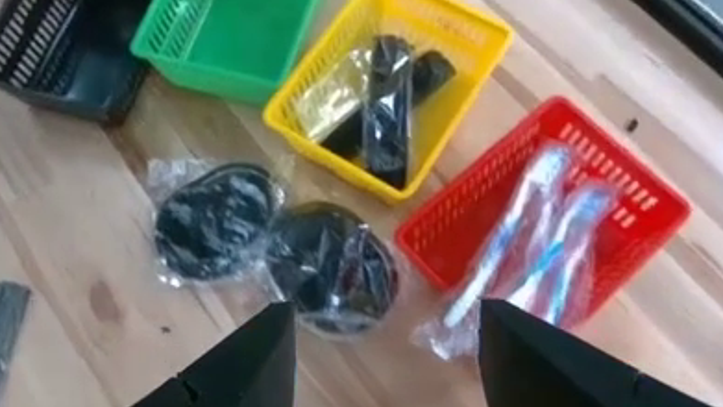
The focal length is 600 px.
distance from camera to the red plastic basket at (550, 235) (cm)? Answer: I'd estimate 36.6 cm.
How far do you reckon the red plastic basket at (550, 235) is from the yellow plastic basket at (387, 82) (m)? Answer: Straight line: 0.162 m.
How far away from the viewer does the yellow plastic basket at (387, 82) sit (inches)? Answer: Somewhere near 17.4 in.
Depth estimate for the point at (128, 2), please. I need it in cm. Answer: Roughly 49.8 cm.
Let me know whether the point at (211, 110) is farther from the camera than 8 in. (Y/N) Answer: Y
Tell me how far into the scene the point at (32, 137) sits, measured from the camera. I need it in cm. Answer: The camera is 45.0 cm from the point at (32, 137).
